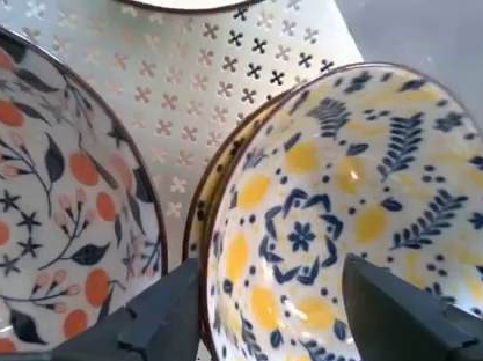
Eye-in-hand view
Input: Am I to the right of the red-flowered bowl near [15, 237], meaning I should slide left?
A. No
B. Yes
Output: B. Yes
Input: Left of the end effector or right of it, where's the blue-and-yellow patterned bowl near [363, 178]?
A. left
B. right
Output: B. right
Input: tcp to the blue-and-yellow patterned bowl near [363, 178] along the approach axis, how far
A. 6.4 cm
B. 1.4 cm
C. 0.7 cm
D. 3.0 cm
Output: A. 6.4 cm
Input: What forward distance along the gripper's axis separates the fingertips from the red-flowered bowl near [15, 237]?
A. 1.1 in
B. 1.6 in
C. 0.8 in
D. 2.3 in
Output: B. 1.6 in
